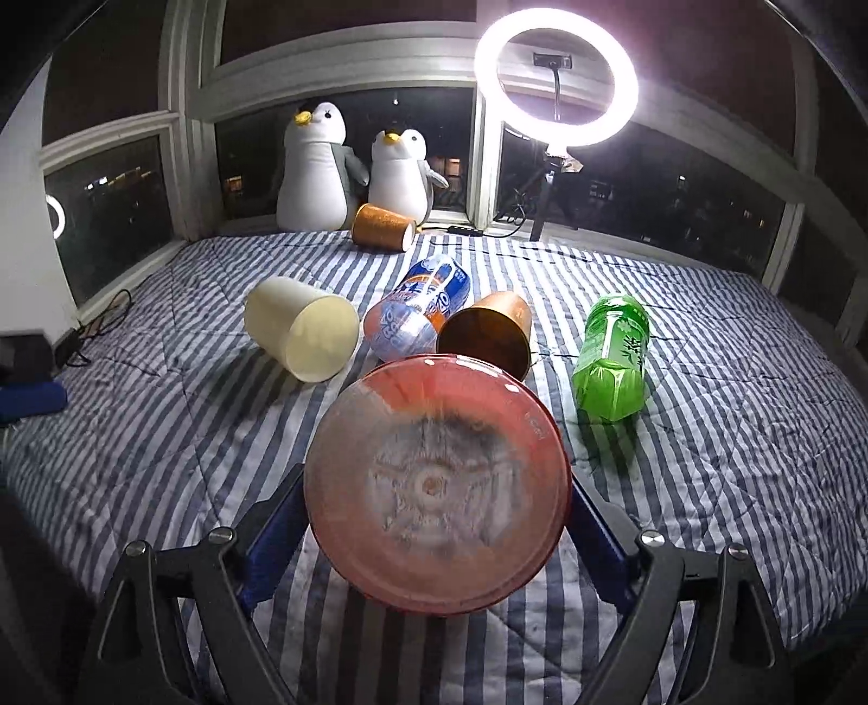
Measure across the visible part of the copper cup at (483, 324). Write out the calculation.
Real size: about 5.7 cm
Edges: (453, 314), (528, 340)
Apparent size = sqrt((528 - 453)^2 + (340 - 314)^2) = 79 px
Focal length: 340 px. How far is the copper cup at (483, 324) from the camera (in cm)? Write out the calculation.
Depth = focal length * real size / apparent size = 340 * 5.7 / 79 = 24.5 cm
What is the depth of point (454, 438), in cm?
9.5
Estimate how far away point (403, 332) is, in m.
0.263
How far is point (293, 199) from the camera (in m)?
0.539
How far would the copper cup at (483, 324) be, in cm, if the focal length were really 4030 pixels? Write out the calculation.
Depth = focal length * real size / apparent size = 4030 * 5.7 / 79 = 290.8 cm
